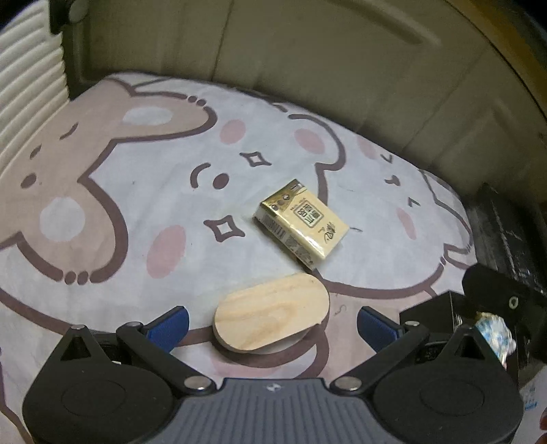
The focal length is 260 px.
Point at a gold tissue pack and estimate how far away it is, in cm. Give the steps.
Position in the image: (302, 223)
Edges: (271, 195), (331, 251)
Size in the image = sqrt((331 - 271)**2 + (251 - 195)**2) = 82 px
Real size ~ 7.4 cm
Distance = focal length * real size / size in the image = 260 * 7.4 / 82 = 23.5 cm
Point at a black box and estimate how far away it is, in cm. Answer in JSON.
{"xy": [430, 312], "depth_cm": 20.6}
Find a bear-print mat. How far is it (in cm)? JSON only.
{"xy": [143, 177], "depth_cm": 22.6}
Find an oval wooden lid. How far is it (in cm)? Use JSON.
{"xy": [271, 316], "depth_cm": 17.9}
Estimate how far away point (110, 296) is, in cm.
16.9
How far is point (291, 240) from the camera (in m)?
0.23
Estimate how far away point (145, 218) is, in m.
0.21
